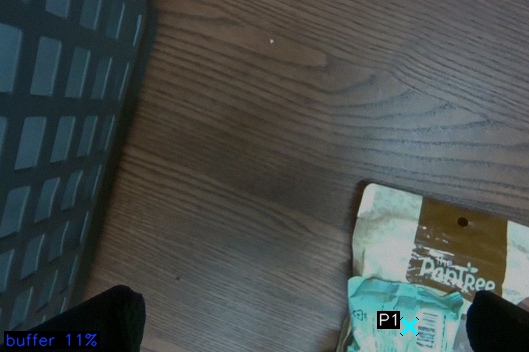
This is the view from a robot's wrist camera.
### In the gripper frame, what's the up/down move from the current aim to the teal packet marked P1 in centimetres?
12 cm down

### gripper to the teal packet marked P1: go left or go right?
right

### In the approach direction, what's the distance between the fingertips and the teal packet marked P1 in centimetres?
10 cm

